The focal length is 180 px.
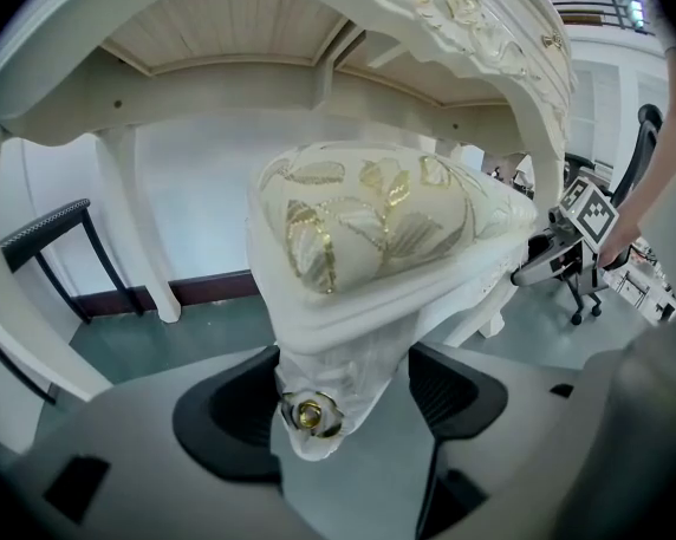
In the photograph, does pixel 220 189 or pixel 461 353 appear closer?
pixel 461 353

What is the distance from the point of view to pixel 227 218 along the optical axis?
446 millimetres

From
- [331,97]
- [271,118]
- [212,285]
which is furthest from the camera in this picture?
[212,285]

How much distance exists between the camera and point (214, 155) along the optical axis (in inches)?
13.48

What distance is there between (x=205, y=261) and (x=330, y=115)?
56.0 cm

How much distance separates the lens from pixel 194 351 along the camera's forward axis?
0.390 m

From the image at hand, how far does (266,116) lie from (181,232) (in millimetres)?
388

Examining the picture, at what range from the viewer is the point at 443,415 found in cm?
7.2

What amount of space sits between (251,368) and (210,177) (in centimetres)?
49.5

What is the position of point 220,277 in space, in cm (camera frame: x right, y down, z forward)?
(-37.7, 2.6, 51.7)

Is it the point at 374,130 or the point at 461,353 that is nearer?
the point at 461,353

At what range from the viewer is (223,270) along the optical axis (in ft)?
1.703

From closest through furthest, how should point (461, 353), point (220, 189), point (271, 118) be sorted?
1. point (461, 353)
2. point (271, 118)
3. point (220, 189)

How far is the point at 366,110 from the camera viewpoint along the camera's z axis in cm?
33.3

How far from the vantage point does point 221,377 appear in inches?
2.59

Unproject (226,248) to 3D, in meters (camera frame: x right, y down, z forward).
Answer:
(-0.339, -0.062, 0.490)

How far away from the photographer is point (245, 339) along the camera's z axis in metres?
0.449

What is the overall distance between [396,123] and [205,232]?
608mm

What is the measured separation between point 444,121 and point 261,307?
2.659 ft

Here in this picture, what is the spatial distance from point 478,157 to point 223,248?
116.8cm

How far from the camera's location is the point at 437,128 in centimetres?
40.2

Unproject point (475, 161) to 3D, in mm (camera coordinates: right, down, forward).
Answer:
(680, -531, 659)

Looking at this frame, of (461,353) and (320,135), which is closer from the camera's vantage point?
(461,353)
